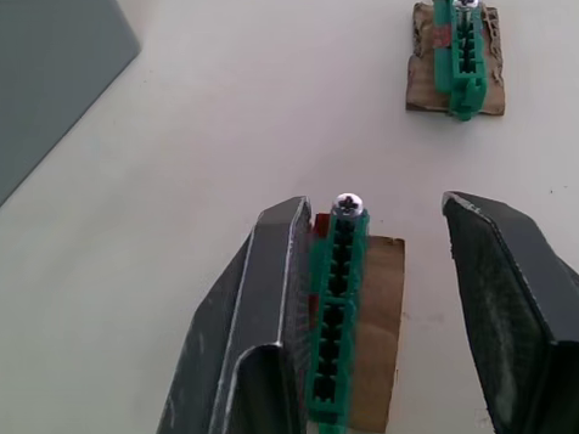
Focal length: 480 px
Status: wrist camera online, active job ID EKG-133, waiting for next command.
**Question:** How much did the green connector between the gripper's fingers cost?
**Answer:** The photo can't tell me what it cost.

**Question:** Depth of the green block near <336, 311> from the viewer? I need it in centimetres.
**Answer:** I'd say 10.4 centimetres.

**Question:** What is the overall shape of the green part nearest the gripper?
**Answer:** Long, narrow and roughly rectangular

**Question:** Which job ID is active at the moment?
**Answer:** EKG-133

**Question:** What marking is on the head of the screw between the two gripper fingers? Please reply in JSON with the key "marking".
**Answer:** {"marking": "cross-shaped recess"}

